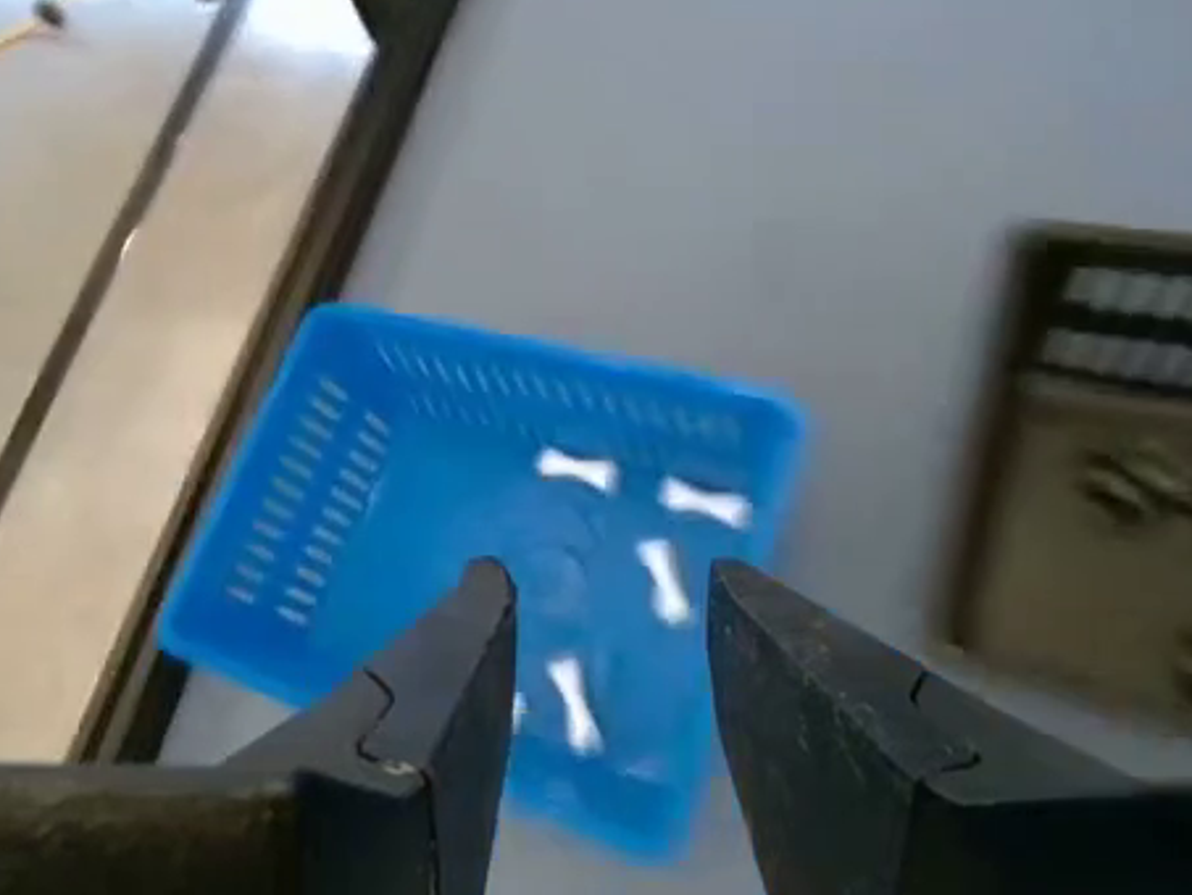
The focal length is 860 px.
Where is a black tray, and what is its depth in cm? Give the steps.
Position in the image: (1145, 567)
Edges: (1139, 709), (1183, 238)
Apparent size = √((1183 - 1139)² + (709 - 238)²) = 473 px
Physical size ≈ 11.1 cm
Depth = focal length × physical size / apparent size = 860 × 11.1 / 473 = 20.2 cm
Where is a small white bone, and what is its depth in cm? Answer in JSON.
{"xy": [685, 498], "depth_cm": 25.5}
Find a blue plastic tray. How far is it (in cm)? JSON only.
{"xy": [385, 488], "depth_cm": 29.2}
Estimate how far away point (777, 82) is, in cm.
31.2
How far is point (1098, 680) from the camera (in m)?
0.21
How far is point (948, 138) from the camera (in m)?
0.28
